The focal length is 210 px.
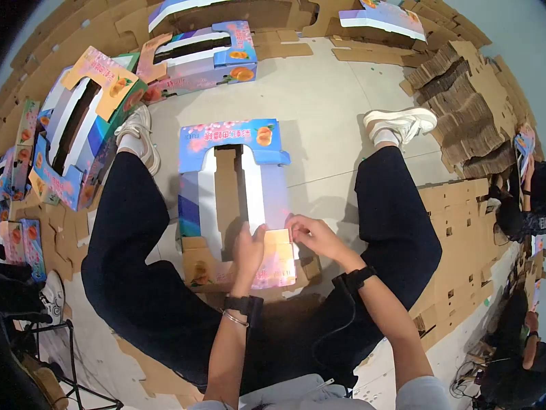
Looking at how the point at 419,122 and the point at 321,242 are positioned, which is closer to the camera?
the point at 321,242

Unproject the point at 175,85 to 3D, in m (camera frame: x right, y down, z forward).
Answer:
(-0.310, -0.362, 0.516)

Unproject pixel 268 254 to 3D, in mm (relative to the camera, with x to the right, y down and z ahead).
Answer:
(-10, 108, 449)

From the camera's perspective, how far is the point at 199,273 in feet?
1.401

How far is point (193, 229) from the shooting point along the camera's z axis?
0.443m

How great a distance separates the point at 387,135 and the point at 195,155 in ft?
1.775

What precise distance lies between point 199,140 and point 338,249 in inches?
15.55

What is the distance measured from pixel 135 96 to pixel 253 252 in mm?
491

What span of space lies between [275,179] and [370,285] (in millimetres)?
305

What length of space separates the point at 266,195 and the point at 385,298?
0.332 m

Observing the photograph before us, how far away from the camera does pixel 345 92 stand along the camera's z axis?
65.1 cm

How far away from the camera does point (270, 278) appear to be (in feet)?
1.452

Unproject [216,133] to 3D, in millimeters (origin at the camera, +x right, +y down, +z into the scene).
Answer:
(-140, -170, 474)

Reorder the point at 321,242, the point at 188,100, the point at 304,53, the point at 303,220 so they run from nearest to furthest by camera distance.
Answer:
the point at 321,242 → the point at 303,220 → the point at 188,100 → the point at 304,53

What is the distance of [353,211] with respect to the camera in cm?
58.2

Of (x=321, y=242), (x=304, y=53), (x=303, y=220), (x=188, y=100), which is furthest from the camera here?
(x=304, y=53)

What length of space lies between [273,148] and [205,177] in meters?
0.172

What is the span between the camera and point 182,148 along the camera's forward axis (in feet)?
1.511

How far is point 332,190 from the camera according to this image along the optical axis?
0.592 meters

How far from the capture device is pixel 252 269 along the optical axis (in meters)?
0.387

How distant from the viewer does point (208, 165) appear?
46.6 cm

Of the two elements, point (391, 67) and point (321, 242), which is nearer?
point (321, 242)

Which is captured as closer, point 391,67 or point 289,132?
point 289,132
